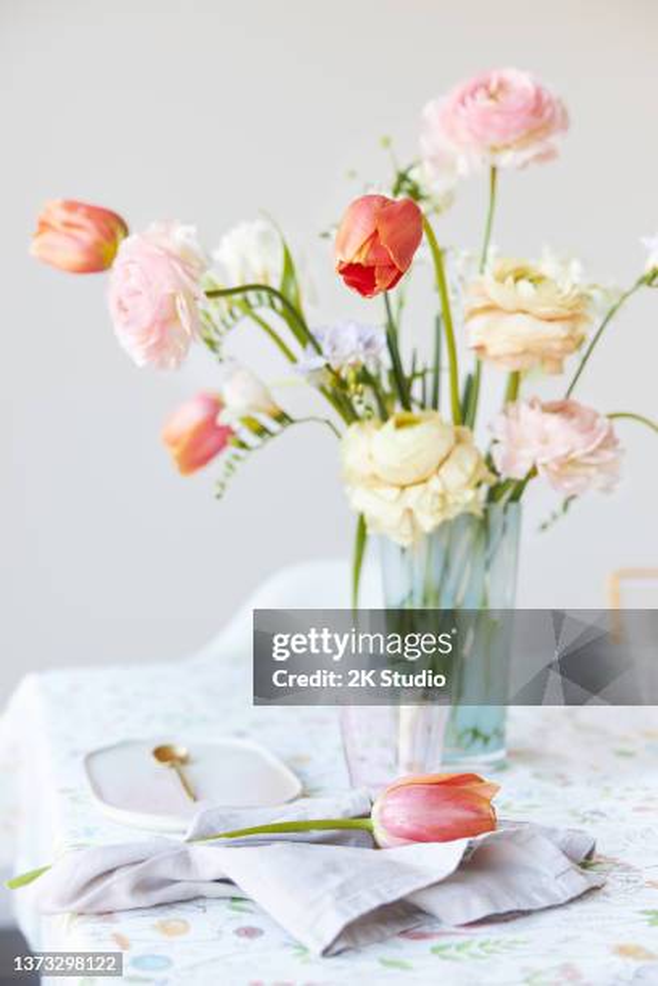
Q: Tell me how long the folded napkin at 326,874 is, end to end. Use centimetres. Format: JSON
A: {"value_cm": 27.3}
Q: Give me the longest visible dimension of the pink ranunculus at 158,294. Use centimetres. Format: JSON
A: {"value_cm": 7.8}
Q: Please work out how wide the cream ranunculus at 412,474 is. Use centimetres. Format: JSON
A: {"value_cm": 8.3}
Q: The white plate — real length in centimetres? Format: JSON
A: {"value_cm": 12.1}
